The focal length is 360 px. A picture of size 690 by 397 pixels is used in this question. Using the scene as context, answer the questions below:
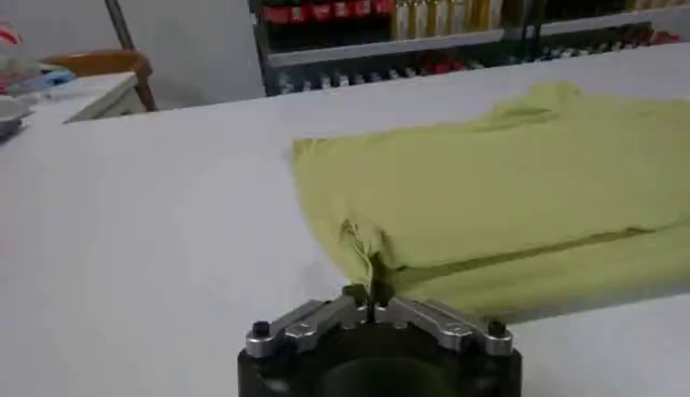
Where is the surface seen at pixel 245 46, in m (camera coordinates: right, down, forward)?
(-0.487, -0.753, 1.711)

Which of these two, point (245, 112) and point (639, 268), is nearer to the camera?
point (639, 268)

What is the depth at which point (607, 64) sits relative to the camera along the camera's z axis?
0.630m

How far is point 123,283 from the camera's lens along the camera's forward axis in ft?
0.864

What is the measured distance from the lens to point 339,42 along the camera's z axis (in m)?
1.269

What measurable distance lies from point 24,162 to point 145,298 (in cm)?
37.4

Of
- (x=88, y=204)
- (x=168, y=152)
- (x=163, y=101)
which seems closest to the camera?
(x=88, y=204)

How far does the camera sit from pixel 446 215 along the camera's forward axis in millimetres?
299

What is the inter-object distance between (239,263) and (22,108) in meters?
0.666

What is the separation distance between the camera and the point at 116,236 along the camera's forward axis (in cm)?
31.3

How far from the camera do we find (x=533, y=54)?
131.6 cm

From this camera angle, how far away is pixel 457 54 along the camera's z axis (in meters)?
1.513

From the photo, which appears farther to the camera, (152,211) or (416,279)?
(152,211)

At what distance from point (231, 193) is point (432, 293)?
0.226 meters

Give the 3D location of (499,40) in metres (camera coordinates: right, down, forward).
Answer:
(0.598, -0.632, 1.377)

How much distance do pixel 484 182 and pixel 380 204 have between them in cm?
10.4

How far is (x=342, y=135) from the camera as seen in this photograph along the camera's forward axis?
0.454m

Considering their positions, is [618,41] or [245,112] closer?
[245,112]

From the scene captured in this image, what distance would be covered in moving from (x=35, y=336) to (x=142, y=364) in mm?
87

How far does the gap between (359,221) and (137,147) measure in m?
0.361

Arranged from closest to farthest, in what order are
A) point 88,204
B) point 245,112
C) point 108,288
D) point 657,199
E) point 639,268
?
point 639,268 < point 108,288 < point 657,199 < point 88,204 < point 245,112

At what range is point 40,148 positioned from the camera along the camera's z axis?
50.3cm

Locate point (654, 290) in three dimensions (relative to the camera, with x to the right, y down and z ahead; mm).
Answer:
(194, 55, 222)
